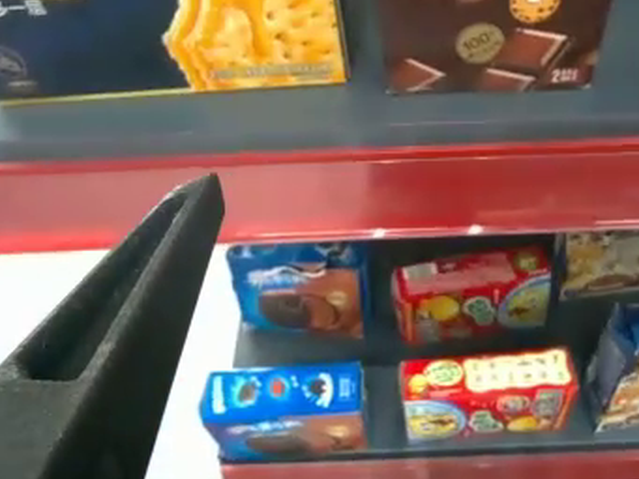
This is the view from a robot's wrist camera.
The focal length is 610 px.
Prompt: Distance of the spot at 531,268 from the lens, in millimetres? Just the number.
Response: 555

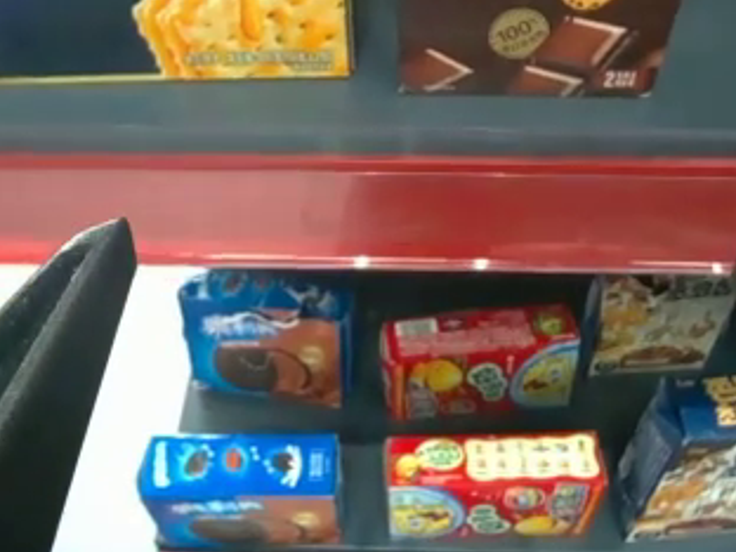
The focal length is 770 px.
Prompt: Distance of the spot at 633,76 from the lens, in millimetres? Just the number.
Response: 264

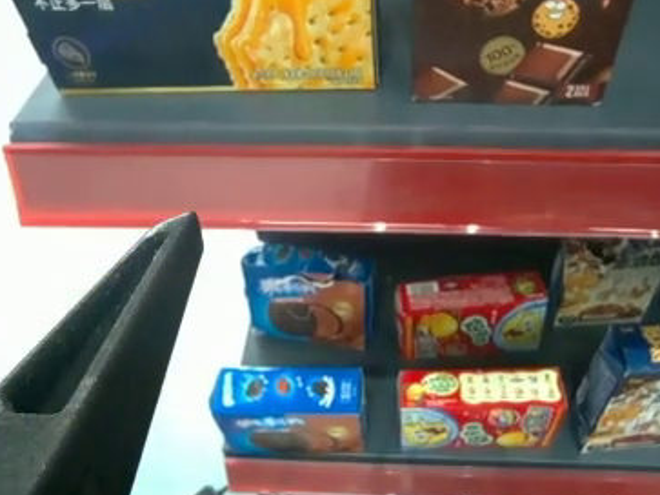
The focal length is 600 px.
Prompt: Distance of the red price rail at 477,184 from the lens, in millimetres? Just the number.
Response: 268

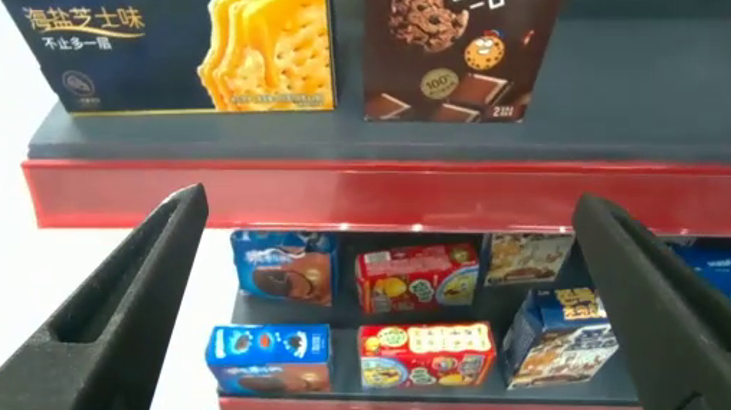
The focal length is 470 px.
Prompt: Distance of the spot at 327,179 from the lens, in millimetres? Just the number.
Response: 255

